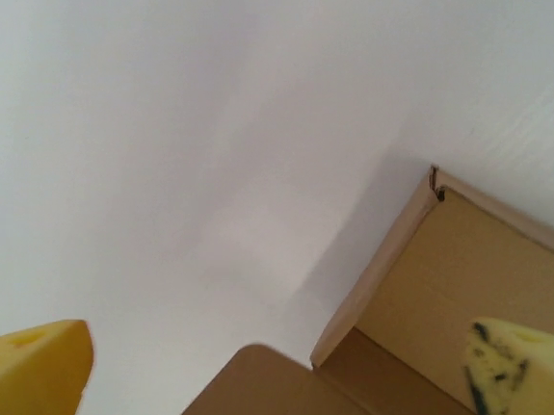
delta depth the spot at pixel (160, 142) vs the spot at pixel (507, 220)? Use mm.
82 mm.
Can you estimate how far the spot at pixel (488, 396) is from the spot at pixel (160, 142)? Use mm.
220 mm.
How far would I have to move to get from the spot at pixel (427, 123) to the spot at pixel (507, 220) in a straight line? Use mm.
55 mm.
please estimate depth for the spot at pixel (427, 123)
Use mm.
170 mm.
